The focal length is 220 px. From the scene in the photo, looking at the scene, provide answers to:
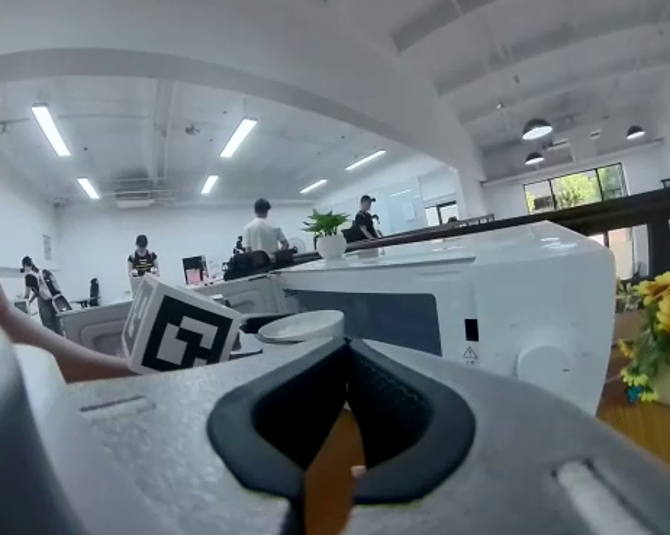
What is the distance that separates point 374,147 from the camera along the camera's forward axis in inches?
170.46

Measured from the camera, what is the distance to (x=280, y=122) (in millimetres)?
3216

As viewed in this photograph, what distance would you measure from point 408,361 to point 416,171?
16.922ft

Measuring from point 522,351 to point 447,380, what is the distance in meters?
0.101

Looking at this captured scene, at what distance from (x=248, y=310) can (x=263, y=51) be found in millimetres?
1677

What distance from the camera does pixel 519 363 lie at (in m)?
0.116

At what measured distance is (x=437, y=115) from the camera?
9.306 feet

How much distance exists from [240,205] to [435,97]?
4.803 metres

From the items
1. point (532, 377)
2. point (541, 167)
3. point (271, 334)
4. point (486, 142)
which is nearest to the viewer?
point (532, 377)

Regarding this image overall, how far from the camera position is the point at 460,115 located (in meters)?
3.433

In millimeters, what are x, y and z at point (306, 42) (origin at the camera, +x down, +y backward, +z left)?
(-1813, -1227, 276)

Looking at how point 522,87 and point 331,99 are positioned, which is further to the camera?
point 522,87

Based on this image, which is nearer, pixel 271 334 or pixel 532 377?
pixel 532 377

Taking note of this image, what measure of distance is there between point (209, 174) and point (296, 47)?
381.7cm

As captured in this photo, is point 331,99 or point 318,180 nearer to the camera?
point 331,99

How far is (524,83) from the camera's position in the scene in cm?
220.2

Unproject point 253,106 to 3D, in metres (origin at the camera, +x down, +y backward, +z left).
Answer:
(-2.411, -2.713, 1.318)

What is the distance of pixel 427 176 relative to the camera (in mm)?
4346

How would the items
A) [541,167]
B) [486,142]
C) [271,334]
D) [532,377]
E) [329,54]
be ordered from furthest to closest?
[486,142], [541,167], [329,54], [271,334], [532,377]

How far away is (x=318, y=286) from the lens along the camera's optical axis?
320 mm

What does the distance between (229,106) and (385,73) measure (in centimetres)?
236.7

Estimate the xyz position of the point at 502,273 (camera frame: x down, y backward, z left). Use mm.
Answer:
(8, -125, -113)

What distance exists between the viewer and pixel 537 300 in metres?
0.110
